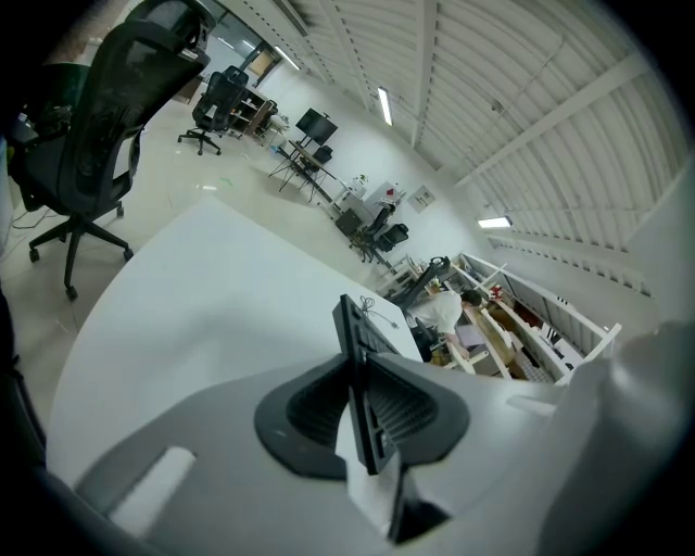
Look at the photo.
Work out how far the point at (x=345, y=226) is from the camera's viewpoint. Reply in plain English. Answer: About 10.6ft.
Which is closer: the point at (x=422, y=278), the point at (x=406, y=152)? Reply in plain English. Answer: the point at (x=422, y=278)
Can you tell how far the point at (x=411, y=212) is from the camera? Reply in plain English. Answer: Approximately 11.8ft.
